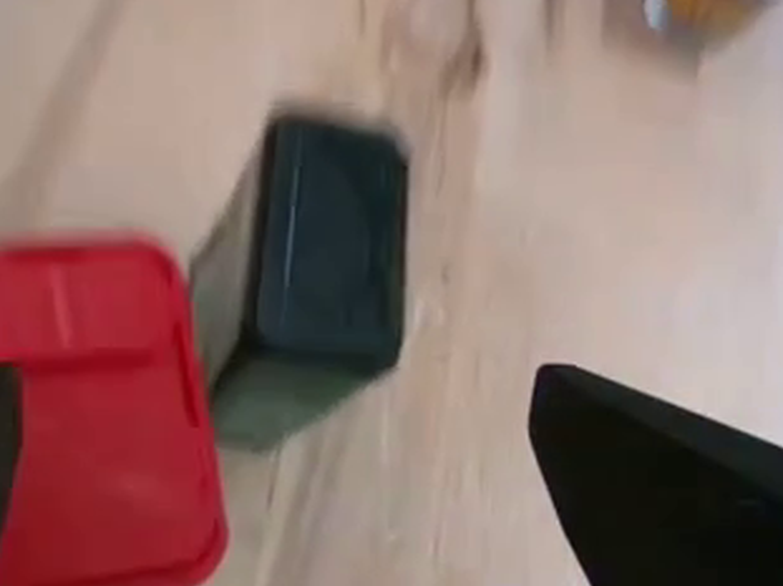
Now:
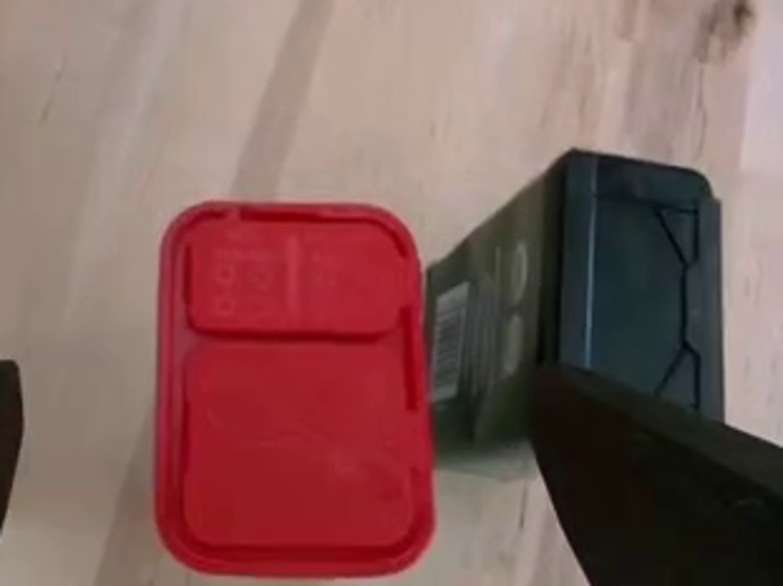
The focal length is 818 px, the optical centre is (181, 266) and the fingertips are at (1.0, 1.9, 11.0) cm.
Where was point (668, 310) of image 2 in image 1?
[360, 245]
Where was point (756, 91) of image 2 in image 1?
[488, 127]
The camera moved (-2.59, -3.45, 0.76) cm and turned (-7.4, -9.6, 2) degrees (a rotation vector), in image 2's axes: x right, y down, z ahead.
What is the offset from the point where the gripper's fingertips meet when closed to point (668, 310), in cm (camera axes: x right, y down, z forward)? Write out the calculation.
Same point in image 1: (360, 245)
Lens distortion: small
Corrected for the turn = (360, 245) rotated by (7.4, 9.6, -2) degrees = (511, 125)
Parallax in y = 125 - 310 = -185 px
Pixels from centre = 125 - 266 = -141 px
Depth = (focal length × move down - pixels from centre × move ahead) / parallax = (818 × (-3.45) - (-141) × 0.76) / (-185) = (-2822.1 - (-107.16)) / (-185) = -2714.94 / (-185) = 14.7 cm
Right of the camera = (x - centre x) × depth / focal length = (668 - 181) × 14.7 / 818 = 8.8 cm
Down from the camera = (y - centre y) × depth / focal length = (310 - 266) × 14.7 / 818 = 0.8 cm
Offset = (right, down, depth) - fingertips = (8.8, 0.8, 14.7) - (1.0, 1.9, 11.0) = (7.8, -1.1, 3.7) cm
Would the fingertips close on that exact spot? no
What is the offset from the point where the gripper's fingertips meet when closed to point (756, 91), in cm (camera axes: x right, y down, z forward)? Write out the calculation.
Same point in image 1: (488, 127)
Lens distortion: small
Corrected for the turn = (488, 127) rotated by (7.4, 9.6, -2) degrees = (663, -16)
Parallax in y = -16 - 91 = -107 px
Pixels from centre = -16 - 266 = -282 px
Depth = (focal length × move down - pixels from centre × move ahead) / parallax = (818 × (-3.45) - (-282) × 0.76) / (-107) = (-2822.1 - (-214.32)) / (-107) = -2607.78 / (-107) = 24.4 cm
Right of the camera ≈ 17.4 cm
Down from the camera ≈ -5.3 cm
Offset = (right, down, depth) - fingertips = (17.4, -5.3, 24.4) - (1.0, 1.9, 11.0) = (16.4, -7.2, 13.4) cm
Would the fingertips close on that exact spot? no
